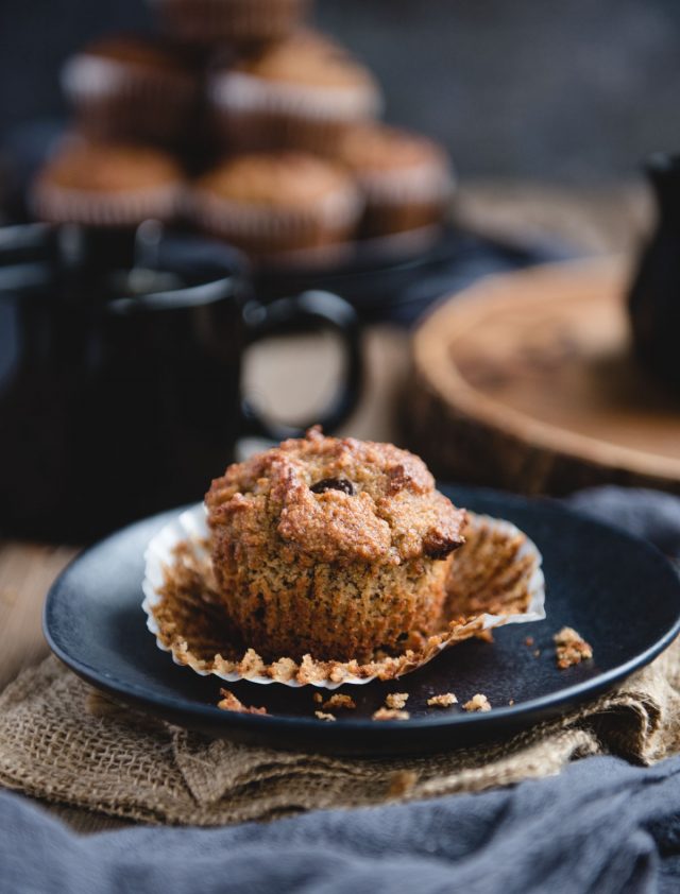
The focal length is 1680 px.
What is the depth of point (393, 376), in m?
0.745
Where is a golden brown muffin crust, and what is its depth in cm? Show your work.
Location: (338, 501)
Endpoints: (210, 488), (463, 516)
Size in pixels = sqrt((463 - 210)^2 + (516 - 488)^2) = 255 px
True size: about 6.7 cm
Distance = focal length * true size / size in pixels = 1680 * 6.7 / 255 = 44.1 cm
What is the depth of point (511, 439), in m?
0.584
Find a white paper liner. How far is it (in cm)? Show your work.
Location: (321, 670)
Endpoints: (142, 606), (544, 616)
Size in pixels = sqrt((544 - 142)^2 + (616 - 606)^2) = 402 px
True size: about 10.4 cm
Distance = focal length * true size / size in pixels = 1680 * 10.4 / 402 = 43.5 cm
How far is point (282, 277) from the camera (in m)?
0.793
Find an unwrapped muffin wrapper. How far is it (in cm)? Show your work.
Location: (471, 603)
Endpoints: (146, 613), (544, 594)
Size in pixels = sqrt((544 - 146)^2 + (613 - 594)^2) = 398 px
True size: about 11.0 cm
Distance = focal length * true size / size in pixels = 1680 * 11.0 / 398 = 46.4 cm
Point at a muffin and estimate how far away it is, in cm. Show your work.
Location: (332, 548)
Endpoints: (213, 537), (448, 559)
Size in pixels = sqrt((448 - 213)^2 + (559 - 537)^2) = 236 px
True size: about 6.2 cm
Distance = focal length * true size / size in pixels = 1680 * 6.2 / 236 = 44.1 cm
